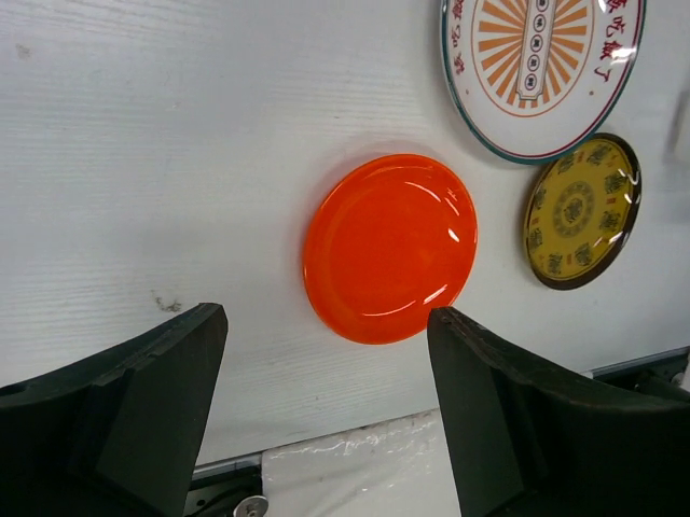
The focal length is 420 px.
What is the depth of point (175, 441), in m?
0.104
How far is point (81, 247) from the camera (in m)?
0.248
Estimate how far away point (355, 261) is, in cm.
31.6
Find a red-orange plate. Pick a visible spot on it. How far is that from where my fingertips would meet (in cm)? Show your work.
Where the fingertips would meet: pixel (325, 313), depth ≈ 14.9 cm
Red-orange plate: pixel (390, 248), depth ≈ 32.6 cm
Forward = object depth − fingertip depth = 32.6 − 14.9 = 17.7 cm
Right of the fingertips ≈ 4.4 cm
Down from the fingertips ≈ -3.0 cm
Distance = √(forward² + right² + down²) = √(17.7² + 4.4² + (-3.0)²) = 18.5 cm
